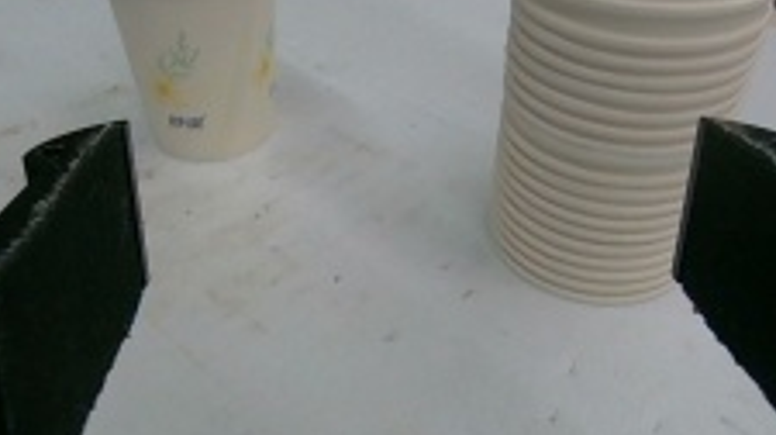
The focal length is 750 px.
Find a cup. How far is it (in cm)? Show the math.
Pixel: (222, 115)
Opposite edges: (125, 41), (270, 41)
Apparent size = 270 - 125 = 145 px
Actual size ≈ 5.4 cm
Distance = focal length * actual size / apparent size = 750 * 5.4 / 145 = 27.9 cm
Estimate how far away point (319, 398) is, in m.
0.219
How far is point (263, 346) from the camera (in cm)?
23.5
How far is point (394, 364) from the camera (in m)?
0.228
